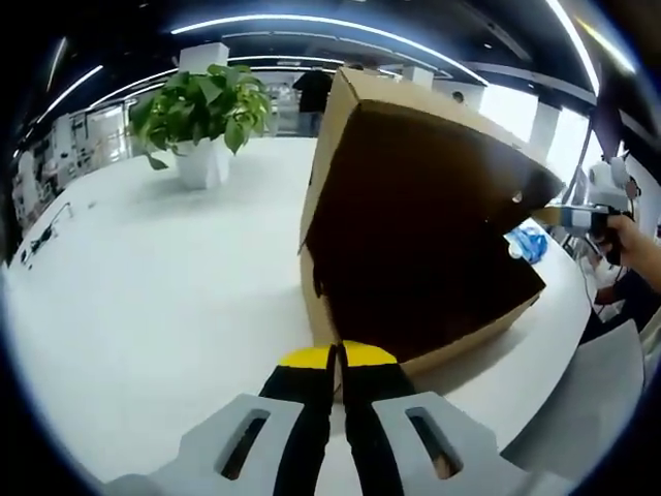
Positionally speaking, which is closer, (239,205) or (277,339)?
(277,339)

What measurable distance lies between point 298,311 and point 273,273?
69 millimetres

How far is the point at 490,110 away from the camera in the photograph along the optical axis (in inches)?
139.48

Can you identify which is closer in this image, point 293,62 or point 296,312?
point 296,312

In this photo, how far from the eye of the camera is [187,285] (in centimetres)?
23.3

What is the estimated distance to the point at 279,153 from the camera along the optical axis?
2.332 ft

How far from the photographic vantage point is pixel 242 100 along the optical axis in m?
0.391

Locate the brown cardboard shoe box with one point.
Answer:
(413, 238)

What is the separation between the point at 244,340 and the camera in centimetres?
19.7

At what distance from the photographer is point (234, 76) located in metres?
0.290

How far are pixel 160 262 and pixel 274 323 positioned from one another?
212 millimetres

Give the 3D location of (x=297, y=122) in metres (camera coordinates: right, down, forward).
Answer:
(-0.514, -1.567, 2.419)

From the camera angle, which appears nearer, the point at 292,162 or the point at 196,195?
the point at 196,195

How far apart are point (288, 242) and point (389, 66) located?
6737mm

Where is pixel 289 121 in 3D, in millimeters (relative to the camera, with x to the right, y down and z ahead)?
(-674, -1721, 2612)

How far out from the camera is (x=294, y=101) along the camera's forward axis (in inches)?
96.16

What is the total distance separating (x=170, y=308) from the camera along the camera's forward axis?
7.92 inches

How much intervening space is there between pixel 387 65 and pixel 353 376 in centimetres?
690.0
